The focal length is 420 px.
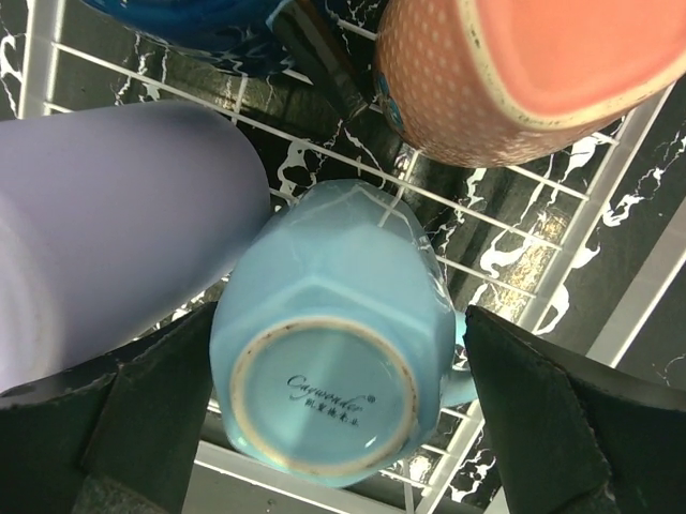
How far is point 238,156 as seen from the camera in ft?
0.57

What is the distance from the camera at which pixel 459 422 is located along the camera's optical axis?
0.29 m

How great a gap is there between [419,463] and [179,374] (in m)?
0.25

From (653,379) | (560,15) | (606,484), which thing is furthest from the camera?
(653,379)

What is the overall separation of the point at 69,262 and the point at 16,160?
0.082 feet

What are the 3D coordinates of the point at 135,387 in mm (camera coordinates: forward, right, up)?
(78, -40, -24)

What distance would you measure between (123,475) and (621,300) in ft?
0.91

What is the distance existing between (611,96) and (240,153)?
13.6 centimetres

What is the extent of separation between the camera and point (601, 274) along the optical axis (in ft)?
0.83

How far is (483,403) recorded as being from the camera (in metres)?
0.11

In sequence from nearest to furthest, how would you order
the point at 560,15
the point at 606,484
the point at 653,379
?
the point at 606,484
the point at 560,15
the point at 653,379

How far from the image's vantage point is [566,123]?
0.293 ft

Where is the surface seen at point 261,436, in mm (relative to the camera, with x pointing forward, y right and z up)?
(100, -21, -42)

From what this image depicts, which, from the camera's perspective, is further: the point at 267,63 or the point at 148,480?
the point at 267,63

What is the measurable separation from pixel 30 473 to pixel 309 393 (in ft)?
0.18

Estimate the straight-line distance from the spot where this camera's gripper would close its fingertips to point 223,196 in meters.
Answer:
0.06

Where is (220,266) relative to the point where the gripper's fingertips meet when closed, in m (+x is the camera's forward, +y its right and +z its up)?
(0.008, -0.046, 0.018)

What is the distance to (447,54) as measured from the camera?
9.4 cm

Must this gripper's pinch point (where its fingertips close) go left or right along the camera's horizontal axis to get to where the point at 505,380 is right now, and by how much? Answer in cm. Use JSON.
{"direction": "right", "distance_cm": 3.9}

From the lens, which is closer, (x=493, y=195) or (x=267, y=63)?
(x=267, y=63)

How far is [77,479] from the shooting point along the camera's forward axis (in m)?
0.06

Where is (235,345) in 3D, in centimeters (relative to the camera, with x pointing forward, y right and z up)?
(9.5, -2.5, -1.9)

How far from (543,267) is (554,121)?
18.2cm

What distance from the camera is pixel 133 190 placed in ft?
0.36

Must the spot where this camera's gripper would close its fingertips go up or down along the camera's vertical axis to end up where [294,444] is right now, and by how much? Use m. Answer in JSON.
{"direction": "down", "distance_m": 0.026}

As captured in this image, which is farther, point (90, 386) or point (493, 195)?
point (493, 195)

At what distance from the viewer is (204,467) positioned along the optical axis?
10.8cm
